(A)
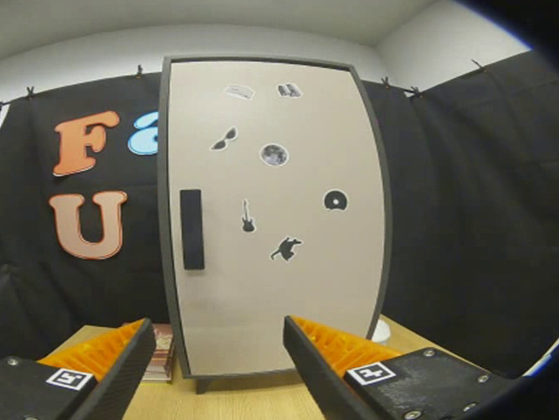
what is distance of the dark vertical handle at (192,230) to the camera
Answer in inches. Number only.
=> 15.2
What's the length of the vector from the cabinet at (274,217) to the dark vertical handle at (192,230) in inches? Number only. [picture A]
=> 5.2
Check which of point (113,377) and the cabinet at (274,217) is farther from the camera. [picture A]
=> cabinet at (274,217)
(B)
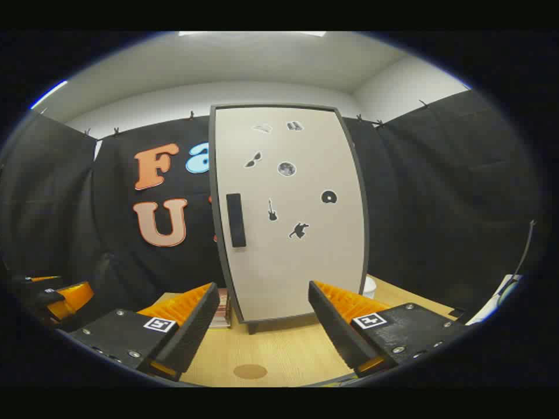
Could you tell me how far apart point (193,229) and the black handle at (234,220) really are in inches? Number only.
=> 24.3
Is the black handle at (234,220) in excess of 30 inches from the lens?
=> no
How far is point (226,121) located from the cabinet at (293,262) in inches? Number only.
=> 18.7
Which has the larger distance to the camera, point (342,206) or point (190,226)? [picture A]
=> point (342,206)
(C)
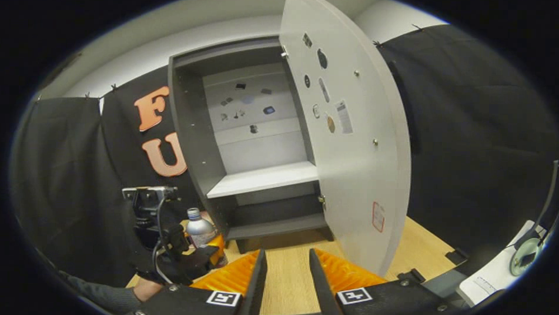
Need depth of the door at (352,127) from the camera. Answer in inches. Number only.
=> 10.1
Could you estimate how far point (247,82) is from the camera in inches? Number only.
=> 33.0
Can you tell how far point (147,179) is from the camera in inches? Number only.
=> 38.7
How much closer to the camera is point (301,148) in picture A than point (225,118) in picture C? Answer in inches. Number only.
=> 16.4
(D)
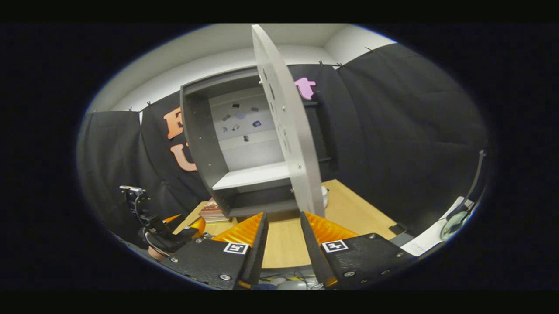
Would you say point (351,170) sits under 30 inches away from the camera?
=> no
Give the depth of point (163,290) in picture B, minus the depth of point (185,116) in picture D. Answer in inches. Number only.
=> 13.1
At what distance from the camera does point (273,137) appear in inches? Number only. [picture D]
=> 35.3
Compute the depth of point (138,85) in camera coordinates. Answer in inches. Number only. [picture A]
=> 36.1
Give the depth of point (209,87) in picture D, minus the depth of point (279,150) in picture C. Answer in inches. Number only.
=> -16.2
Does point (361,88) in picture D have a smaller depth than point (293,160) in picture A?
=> no
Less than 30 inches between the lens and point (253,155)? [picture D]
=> no
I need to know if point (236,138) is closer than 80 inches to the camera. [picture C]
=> yes
